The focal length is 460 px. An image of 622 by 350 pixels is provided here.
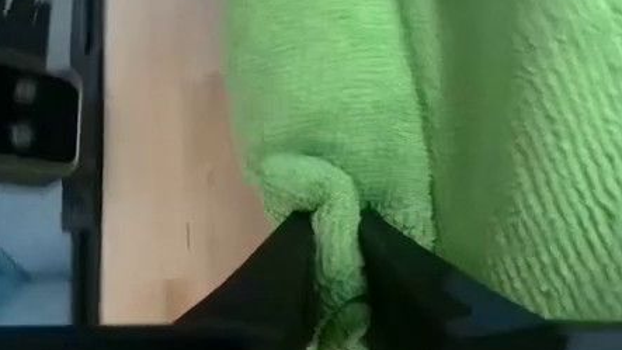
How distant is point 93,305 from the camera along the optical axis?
16.6cm

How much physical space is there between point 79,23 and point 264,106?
0.408ft

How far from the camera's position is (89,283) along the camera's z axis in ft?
0.55

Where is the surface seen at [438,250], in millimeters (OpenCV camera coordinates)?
(28, 17, 103)

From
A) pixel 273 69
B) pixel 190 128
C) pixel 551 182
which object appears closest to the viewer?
pixel 551 182

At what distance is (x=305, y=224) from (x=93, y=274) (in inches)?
4.36

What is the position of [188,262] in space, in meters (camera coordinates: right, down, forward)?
(-0.039, 0.027, 0.144)

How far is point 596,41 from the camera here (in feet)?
0.30

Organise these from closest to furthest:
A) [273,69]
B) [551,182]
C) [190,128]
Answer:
[551,182] < [273,69] < [190,128]

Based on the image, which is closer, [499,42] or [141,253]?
[499,42]

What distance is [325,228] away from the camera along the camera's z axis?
0.309 feet

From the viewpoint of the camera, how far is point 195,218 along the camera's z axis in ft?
0.48

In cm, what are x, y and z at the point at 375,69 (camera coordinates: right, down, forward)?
(1.6, -2.7, 11.4)

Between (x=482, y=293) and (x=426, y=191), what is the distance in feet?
0.13

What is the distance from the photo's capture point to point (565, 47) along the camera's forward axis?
0.308 feet

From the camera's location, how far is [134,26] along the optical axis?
17.3 centimetres

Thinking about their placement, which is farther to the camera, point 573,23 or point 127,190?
point 127,190

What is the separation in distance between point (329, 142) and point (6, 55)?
5.18 inches

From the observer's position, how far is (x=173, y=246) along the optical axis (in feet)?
0.49

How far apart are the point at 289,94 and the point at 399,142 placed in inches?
1.18

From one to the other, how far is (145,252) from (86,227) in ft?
0.12

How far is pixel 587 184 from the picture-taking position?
90mm

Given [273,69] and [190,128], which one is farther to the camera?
[190,128]
